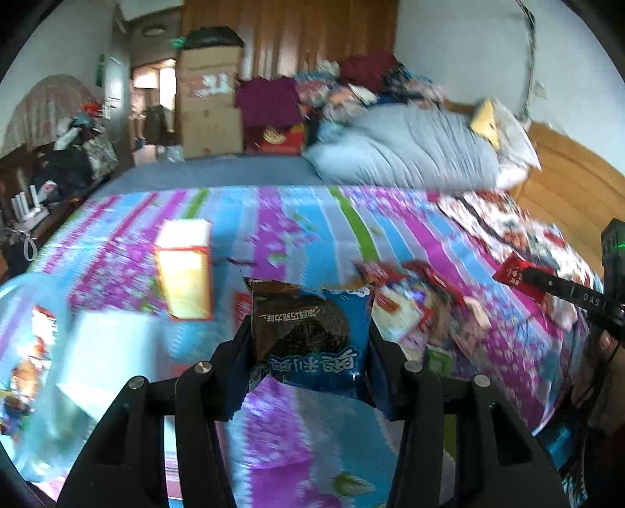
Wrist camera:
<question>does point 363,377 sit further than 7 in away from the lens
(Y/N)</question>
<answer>N</answer>
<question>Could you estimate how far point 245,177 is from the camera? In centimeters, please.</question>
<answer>88.3</answer>
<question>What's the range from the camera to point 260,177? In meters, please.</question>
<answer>0.902</answer>
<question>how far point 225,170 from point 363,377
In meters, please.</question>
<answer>1.050</answer>
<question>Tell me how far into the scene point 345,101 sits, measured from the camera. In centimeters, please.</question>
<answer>142.5</answer>
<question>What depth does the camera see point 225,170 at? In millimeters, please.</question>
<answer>955</answer>
